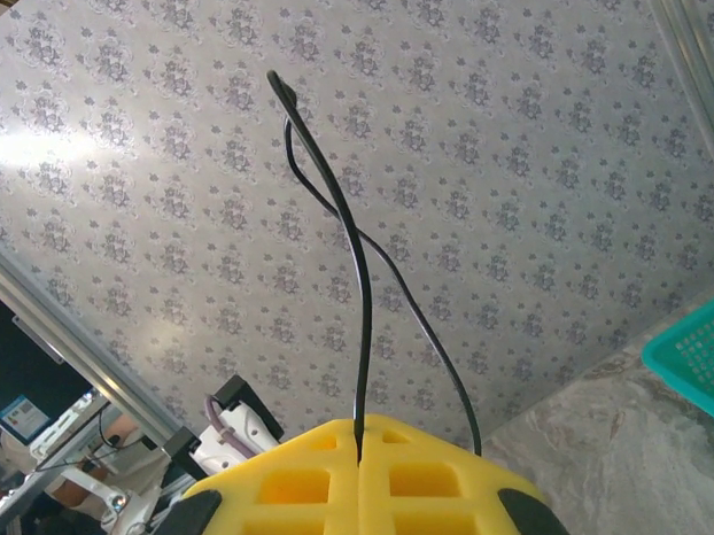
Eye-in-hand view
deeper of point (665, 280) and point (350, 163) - point (665, 280)
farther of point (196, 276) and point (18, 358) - point (18, 358)
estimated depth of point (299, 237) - 0.698 meters
